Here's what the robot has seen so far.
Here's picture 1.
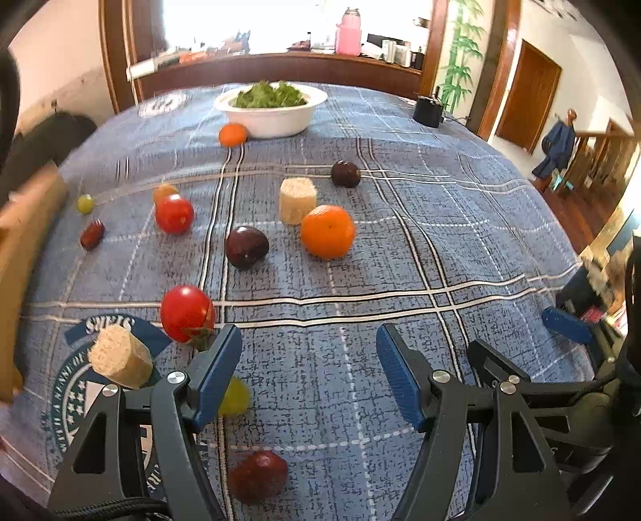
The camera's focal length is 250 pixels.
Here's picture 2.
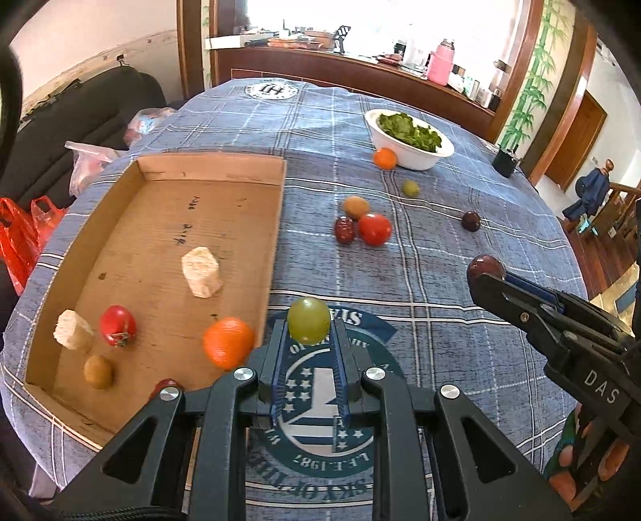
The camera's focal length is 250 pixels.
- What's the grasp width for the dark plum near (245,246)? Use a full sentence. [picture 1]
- The span of the dark plum near (245,246) from edge to edge is 31 millimetres.
